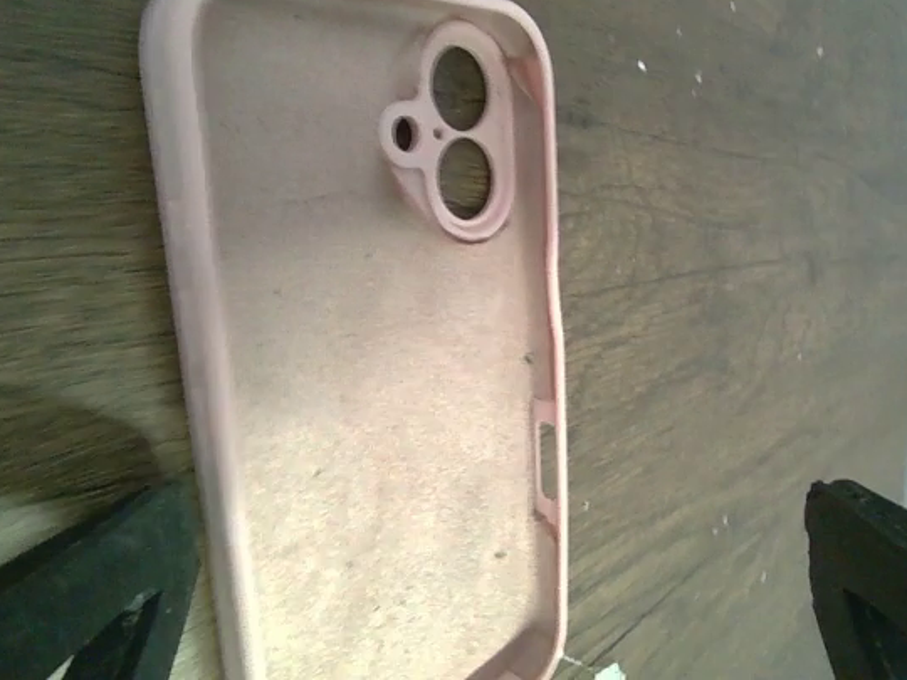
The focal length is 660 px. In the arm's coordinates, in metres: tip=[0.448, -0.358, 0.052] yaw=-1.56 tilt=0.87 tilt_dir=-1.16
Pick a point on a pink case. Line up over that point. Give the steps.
Pink case: pixel (370, 336)
Going straight down, the gripper lands at: (355, 459)
Offset right in the image ≈ 0.004 m
Offset up in the image ≈ 0.022 m
Image right, in the arm's axes = (cos(yaw), sin(yaw)) = (cos(-1.56), sin(-1.56)) = (0.011, -1.000)
Image up, in the arm's axes = (-sin(yaw), cos(yaw)) = (1.000, 0.011)
Move = offset right · image right + offset up · image up = 0.004 · (0.011, -1.000) + 0.022 · (1.000, 0.011) = (0.022, -0.004) m
Goal = tip + move = (0.448, -0.358) + (0.022, -0.004) = (0.470, -0.362) m
Distance to move = √(0.022² + (-0.004)²) = 0.022 m
Lined up already (within 0.02 m)? 0.022 ≥ 0.02, so no
